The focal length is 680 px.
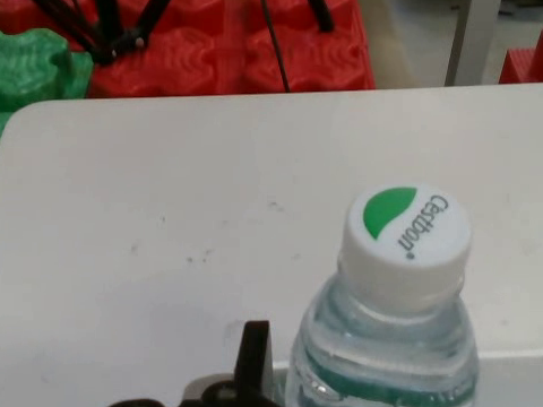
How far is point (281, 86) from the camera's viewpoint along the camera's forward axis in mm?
654

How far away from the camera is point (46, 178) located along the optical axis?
48.4 centimetres

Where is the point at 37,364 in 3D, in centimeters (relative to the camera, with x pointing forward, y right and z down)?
(37.1, -12.4, 8.6)

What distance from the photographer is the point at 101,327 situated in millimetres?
387

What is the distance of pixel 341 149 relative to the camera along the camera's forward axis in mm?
498

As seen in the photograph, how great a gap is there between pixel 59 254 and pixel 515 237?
0.285m

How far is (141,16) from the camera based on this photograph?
0.685 meters

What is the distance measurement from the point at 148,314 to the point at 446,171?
0.745 ft

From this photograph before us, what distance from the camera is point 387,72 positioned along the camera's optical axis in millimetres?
1576

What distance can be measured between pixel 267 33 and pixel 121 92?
6.62 inches

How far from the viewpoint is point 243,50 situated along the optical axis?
775mm

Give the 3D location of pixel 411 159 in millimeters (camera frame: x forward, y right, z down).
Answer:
(487, 100, -31)

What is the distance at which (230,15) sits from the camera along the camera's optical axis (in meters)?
0.838

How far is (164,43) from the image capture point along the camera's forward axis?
0.715 metres

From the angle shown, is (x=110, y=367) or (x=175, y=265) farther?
(x=175, y=265)

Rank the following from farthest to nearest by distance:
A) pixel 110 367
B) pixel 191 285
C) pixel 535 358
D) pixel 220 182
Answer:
pixel 220 182 > pixel 191 285 > pixel 110 367 > pixel 535 358

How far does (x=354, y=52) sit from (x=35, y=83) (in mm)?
315

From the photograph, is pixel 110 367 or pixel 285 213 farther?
pixel 285 213

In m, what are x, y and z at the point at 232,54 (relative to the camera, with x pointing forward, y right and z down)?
(0.768, -0.043, -0.166)

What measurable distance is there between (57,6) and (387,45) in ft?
3.919

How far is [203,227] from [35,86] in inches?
12.73

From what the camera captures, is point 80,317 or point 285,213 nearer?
point 80,317

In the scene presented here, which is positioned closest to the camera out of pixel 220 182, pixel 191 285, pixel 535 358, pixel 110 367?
pixel 535 358
